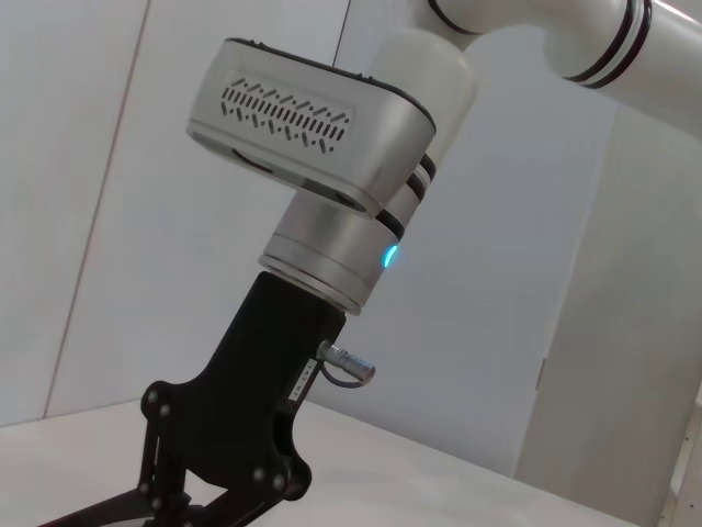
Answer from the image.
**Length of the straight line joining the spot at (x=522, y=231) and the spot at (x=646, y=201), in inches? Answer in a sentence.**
Measured in 3D, the distance from the spot at (x=522, y=231) to the spot at (x=646, y=201) is 38.6in.

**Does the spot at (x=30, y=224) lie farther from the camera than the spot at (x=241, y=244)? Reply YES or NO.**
NO

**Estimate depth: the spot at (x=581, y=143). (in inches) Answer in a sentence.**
The depth of the spot at (x=581, y=143) is 34.8in.

